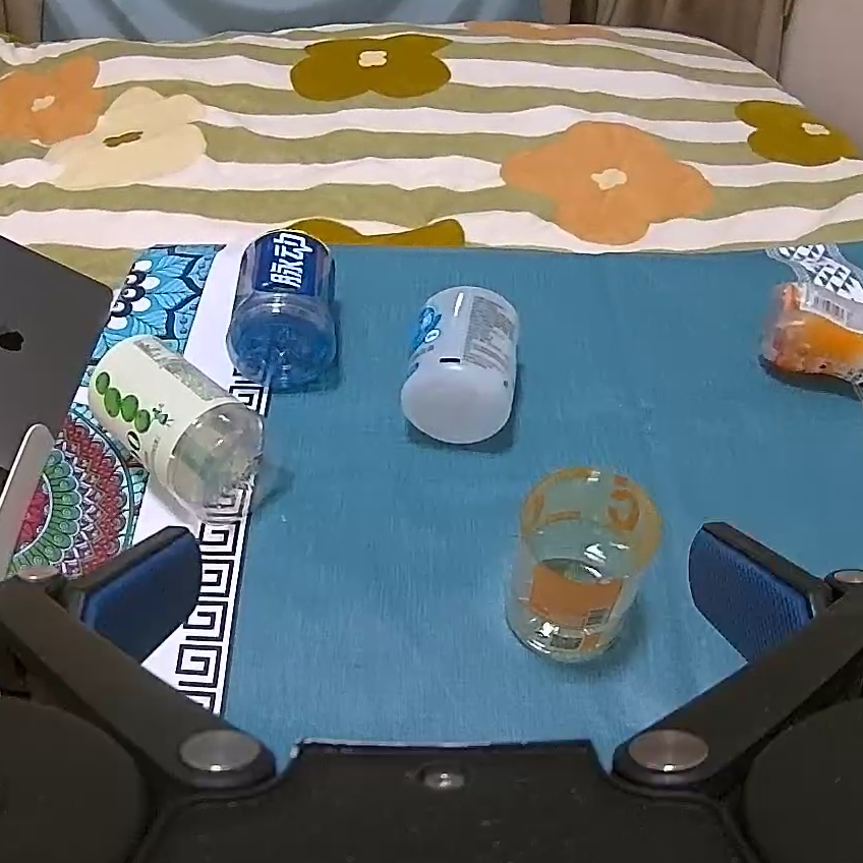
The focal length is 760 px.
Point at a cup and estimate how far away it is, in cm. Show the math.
Pixel: (583, 560)
Endpoints: (516, 541), (639, 585)
Span in the image = sqrt((639 - 516)^2 + (585 - 541)^2) = 131 px
Actual span ≈ 5.2 cm
Distance from the camera = focal length * actual span / span in the image = 760 * 5.2 / 131 = 30.2 cm
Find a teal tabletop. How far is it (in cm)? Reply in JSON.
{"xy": [665, 387], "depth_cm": 46.9}
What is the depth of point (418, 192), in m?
0.951
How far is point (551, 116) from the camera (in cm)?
108.7
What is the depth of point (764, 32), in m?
1.430
